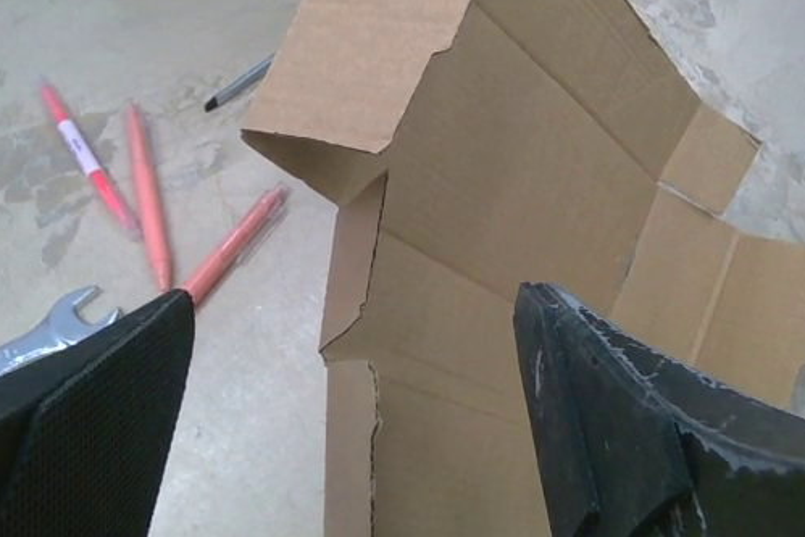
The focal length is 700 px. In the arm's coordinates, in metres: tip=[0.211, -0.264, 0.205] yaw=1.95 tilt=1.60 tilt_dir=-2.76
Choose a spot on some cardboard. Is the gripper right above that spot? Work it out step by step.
Cardboard: at (478, 105)
Going straight down, the gripper lands at: (360, 379)
Offset right in the image ≈ 0.038 m
Offset up in the image ≈ 0.107 m
Image right, in the arm's axes = (cos(yaw), sin(yaw)) = (cos(1.95), sin(1.95)) = (-0.370, 0.929)
Image up, in the arm's axes = (-sin(yaw), cos(yaw)) = (-0.929, -0.370)
Move = offset right × image right + offset up × image up = 0.038 × (-0.370, 0.929) + 0.107 × (-0.929, -0.370) = (-0.113, -0.004) m
Target = tip + move = (0.211, -0.264) + (-0.113, -0.004) = (0.098, -0.268) m
Distance to move = √((-0.113)² + (-0.004)²) = 0.113 m
Lined up (within 0.02 m)? 0.113 ≥ 0.02, so no
